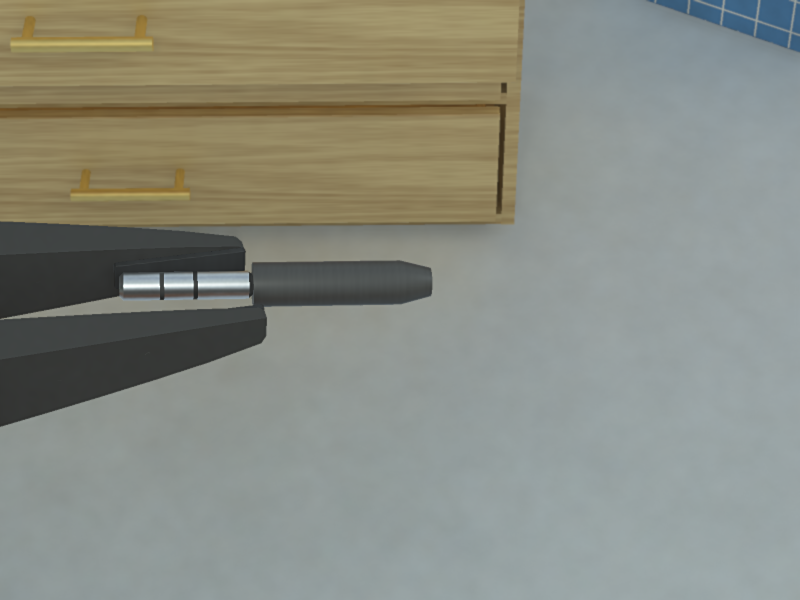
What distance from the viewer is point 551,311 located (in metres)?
1.867

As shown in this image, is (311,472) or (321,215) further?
(321,215)

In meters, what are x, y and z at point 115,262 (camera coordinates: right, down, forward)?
(-0.064, -0.008, 0.491)

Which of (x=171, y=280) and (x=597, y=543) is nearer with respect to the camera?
(x=171, y=280)

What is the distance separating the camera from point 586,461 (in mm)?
1740

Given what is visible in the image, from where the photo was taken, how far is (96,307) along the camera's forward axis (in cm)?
187.0

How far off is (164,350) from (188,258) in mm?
29

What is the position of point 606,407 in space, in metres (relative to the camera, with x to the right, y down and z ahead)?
(0.169, 0.088, 1.784)

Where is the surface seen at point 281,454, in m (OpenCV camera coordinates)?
(-0.095, 0.124, 1.745)

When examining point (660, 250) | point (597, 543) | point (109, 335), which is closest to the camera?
point (109, 335)

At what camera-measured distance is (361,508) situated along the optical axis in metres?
1.704

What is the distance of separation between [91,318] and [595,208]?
1517 millimetres

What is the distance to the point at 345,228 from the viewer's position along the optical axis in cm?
194.5

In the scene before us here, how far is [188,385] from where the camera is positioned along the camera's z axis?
1.802 m

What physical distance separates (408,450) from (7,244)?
127.6cm

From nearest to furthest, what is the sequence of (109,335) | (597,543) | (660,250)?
(109,335)
(597,543)
(660,250)

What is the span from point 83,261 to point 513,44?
1.146 m

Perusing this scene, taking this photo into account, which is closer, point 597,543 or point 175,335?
point 175,335

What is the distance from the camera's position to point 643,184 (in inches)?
78.31

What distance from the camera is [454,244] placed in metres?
1.929

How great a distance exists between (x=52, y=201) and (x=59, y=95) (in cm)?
11.8

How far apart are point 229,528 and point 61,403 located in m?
1.229

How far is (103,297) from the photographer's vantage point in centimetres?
49.7
